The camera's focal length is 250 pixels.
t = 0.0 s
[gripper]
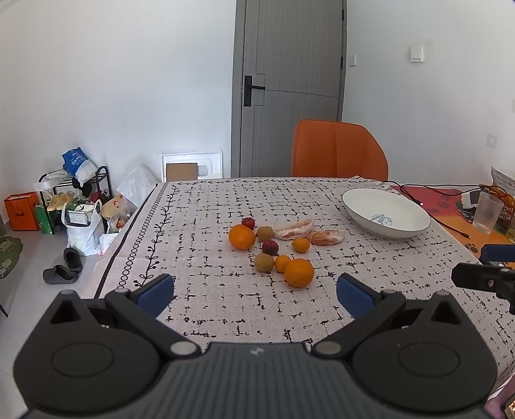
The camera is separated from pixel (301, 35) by 153 centimetres.
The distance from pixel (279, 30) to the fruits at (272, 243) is 179 centimetres.
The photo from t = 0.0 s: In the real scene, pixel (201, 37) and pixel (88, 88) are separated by 95 centimetres, point to point.
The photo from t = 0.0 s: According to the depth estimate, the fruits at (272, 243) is 37 centimetres from the camera.
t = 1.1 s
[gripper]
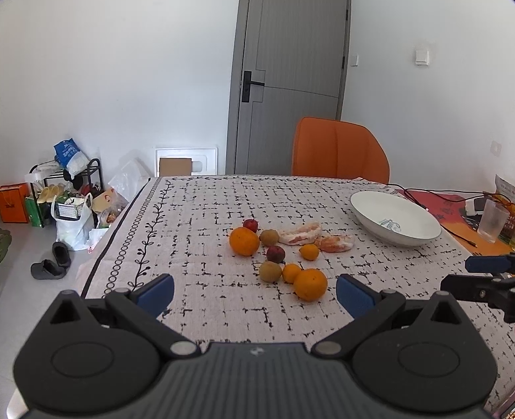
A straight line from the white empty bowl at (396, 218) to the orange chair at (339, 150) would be 56 centimetres long.
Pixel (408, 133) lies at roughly 113 centimetres from the camera.
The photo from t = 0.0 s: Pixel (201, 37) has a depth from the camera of 144 centimetres.
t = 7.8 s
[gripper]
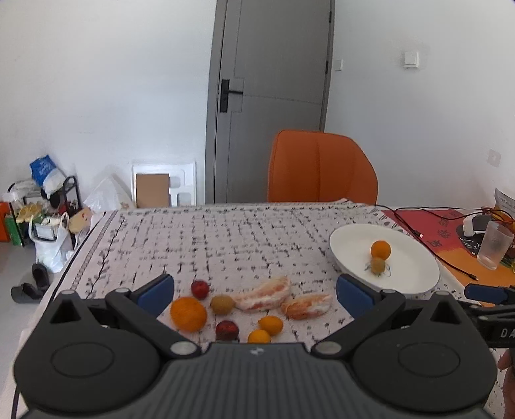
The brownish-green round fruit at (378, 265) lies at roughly 36 centimetres from the camera.
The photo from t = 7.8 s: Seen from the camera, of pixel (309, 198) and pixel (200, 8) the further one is pixel (200, 8).
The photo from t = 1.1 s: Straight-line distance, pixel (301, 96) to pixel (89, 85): 163 centimetres.
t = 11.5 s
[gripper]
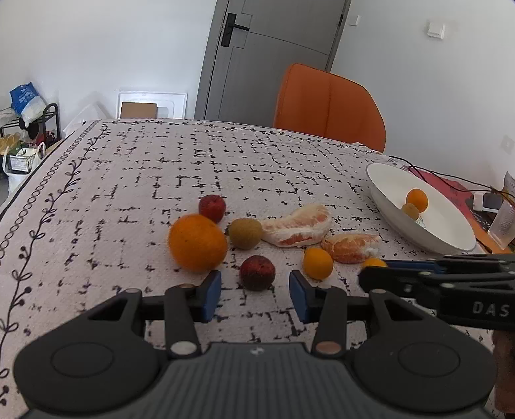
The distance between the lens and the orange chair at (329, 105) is 78 centimetres.
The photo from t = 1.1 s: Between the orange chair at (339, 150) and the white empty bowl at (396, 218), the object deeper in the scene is the orange chair.
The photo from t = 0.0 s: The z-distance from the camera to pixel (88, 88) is 141 centimetres.
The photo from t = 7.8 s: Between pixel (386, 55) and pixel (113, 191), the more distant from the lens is pixel (113, 191).
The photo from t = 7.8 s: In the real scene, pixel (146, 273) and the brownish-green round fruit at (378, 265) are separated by 36 centimetres, point to point.
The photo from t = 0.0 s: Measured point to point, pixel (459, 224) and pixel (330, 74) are 163 centimetres apart.
